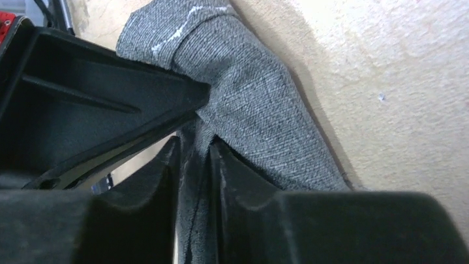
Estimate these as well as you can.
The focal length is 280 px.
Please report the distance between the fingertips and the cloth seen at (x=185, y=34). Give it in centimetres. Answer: roughly 5.8 cm
